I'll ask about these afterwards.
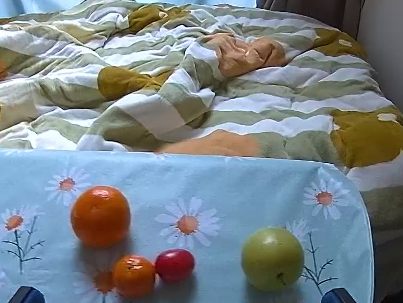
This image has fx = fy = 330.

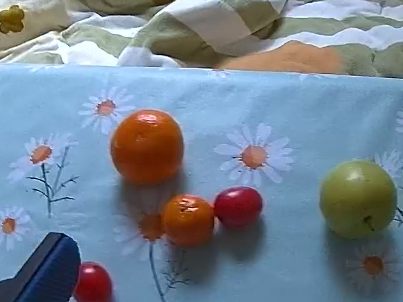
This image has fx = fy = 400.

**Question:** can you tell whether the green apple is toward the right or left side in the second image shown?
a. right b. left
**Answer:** a. right

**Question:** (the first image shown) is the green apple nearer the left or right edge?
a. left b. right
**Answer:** b. right

